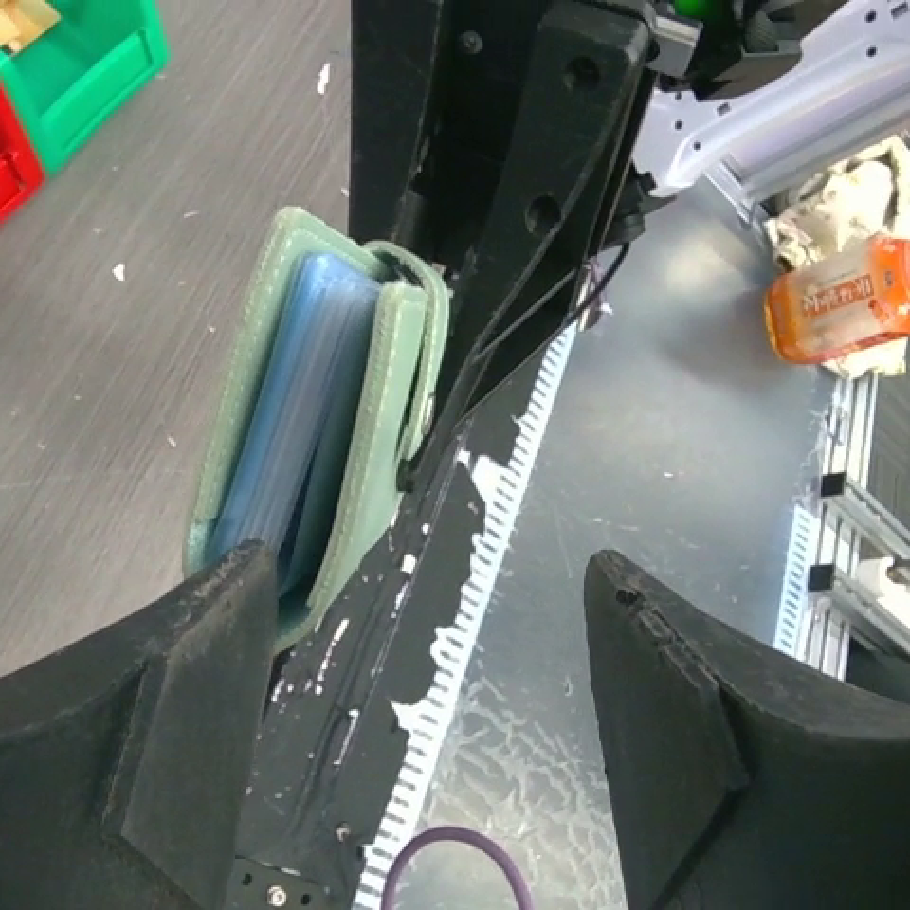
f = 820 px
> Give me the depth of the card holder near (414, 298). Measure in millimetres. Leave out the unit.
141
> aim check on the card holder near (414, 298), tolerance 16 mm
No
